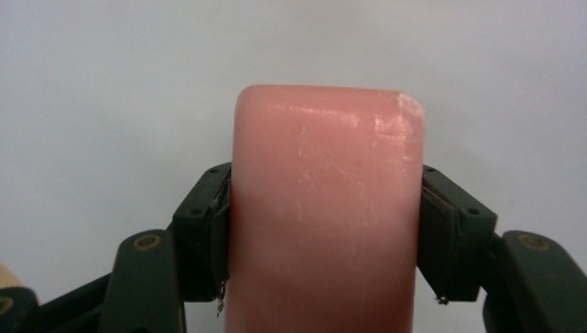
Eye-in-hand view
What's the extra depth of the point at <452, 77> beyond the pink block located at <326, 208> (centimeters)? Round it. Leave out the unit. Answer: 9
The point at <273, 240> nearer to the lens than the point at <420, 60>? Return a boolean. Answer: true
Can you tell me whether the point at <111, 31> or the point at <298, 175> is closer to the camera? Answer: point at <298, 175>
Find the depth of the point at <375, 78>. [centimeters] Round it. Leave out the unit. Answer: 15
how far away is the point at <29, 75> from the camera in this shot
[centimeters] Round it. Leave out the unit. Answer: 16
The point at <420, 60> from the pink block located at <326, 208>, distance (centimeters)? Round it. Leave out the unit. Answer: 12
